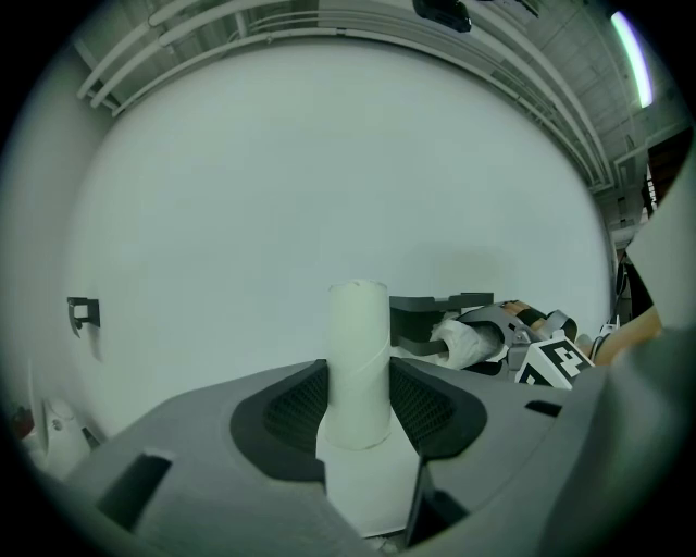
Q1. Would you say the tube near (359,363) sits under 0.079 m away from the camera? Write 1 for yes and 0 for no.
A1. 0

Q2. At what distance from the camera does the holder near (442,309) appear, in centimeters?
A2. 21.4 cm

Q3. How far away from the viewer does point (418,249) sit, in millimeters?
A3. 308 mm

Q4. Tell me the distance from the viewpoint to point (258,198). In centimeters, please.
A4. 28.5 cm

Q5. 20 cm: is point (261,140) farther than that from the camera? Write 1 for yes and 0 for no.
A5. 1

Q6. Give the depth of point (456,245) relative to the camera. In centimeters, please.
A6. 32.1 cm

